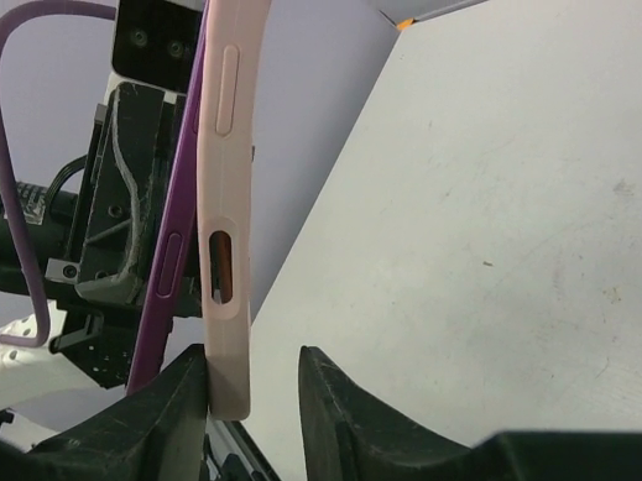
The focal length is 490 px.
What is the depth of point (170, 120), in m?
0.217
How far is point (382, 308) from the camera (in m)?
0.600
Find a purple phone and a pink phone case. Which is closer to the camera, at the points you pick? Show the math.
Purple phone: pixel (179, 217), depth: about 13.5 cm
Pink phone case: pixel (236, 21), depth: about 10.2 cm
Compare the depths: 10.2 < 13.5
Closer: pink phone case
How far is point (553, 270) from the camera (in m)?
0.433
